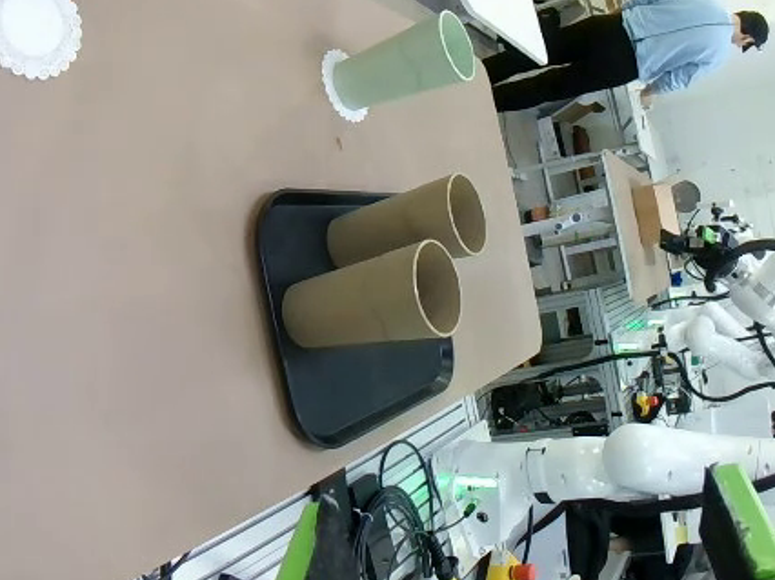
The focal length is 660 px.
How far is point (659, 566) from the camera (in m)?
2.950
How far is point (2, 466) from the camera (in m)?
0.332
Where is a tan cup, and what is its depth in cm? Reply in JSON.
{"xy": [397, 295], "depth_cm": 54.9}
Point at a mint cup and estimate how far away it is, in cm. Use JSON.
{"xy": [430, 57], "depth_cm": 69.3}
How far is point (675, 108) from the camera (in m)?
5.032
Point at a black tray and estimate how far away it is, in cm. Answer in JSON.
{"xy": [344, 390], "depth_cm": 68.1}
